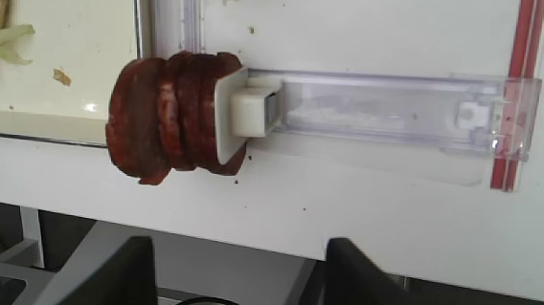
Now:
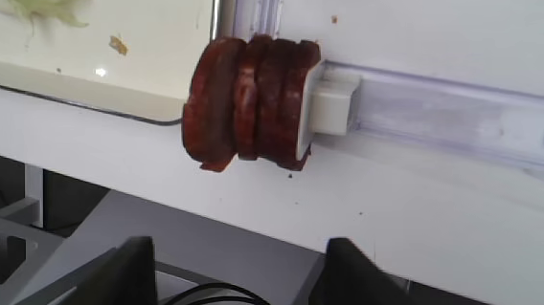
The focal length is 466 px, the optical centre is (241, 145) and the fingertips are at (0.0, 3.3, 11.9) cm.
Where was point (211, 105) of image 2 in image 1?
[133, 122]
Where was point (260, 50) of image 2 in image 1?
[178, 66]
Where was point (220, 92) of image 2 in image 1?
[142, 109]
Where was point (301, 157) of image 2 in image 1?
[225, 161]
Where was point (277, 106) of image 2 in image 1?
[197, 116]
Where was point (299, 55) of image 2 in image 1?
[212, 67]
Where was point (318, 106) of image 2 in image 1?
[236, 112]
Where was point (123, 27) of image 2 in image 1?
[64, 59]
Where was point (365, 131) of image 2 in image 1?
[295, 131]
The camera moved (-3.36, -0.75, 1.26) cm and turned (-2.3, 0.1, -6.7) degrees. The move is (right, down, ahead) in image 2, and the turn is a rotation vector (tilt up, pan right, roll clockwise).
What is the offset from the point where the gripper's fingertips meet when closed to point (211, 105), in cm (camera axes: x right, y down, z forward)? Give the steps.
Match in image 1: (133, 122)
Lens distortion: small
Corrected for the turn = (133, 122) rotated by (2.3, -0.1, 6.7) degrees = (136, 91)
Disparity in x = 136 − 211 = -75 px
Pixels from centre = 136 − 241 = -105 px
Depth = (focal length × move right − pixels from centre × move ahead) / disparity = (466 × (-3.36) − (-105) × 1.26) / (-75) = (-1565.76 − (-132.3)) / (-75) = -1433.46 / (-75) = 19.1 cm
Right of the camera = (x − centre x) × depth / focal length = (211 − 241) × 19.1 / 466 = -1.2 cm
Down from the camera = (y − centre y) × depth / focal length = (105 − 145) × 19.1 / 466 = -1.6 cm
Offset = (right, down, depth) − fingertips = (-1.2, -1.6, 19.1) − (0.0, 3.3, 11.9) = (-1.2, -4.9, 7.2) cm
Would the fingertips close on that exact spot? no
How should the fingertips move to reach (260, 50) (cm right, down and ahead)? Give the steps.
Match in image 1: (178, 66)
Lens distortion: small
Corrected for the turn = (178, 66) rotated by (2.3, -0.1, 6.7) degrees = (187, 40)
Disparity in x = 187 − 260 = -73 px
Pixels from centre = 187 − 241 = -54 px
Depth = (focal length × move right − pixels from centre × move ahead) / disparity = (466 × (-3.36) − (-54) × 1.26) / (-73) = (-1565.76 − (-68.04)) / (-73) = -1497.72 / (-73) = 20.5 cm
Right of the camera = (x − centre x) × depth / focal length = (260 − 241) × 20.5 / 466 = 0.8 cm
Down from the camera = (y − centre y) × depth / focal length = (50 − 145) × 20.5 / 466 = -4.2 cm
Offset = (right, down, depth) − fingertips = (0.8, -4.2, 20.5) − (0.0, 3.3, 11.9) = (0.8, -7.5, 8.6) cm
Would the fingertips close on that exact spot? no
